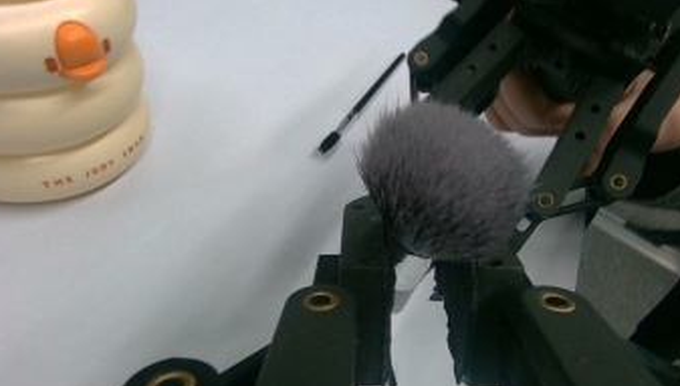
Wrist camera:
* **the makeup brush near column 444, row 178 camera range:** 74 mm
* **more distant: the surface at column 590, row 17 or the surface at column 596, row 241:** the surface at column 596, row 241
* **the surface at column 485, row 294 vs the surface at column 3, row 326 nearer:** the surface at column 485, row 294
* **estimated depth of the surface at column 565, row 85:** 169 mm
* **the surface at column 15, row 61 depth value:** 171 mm
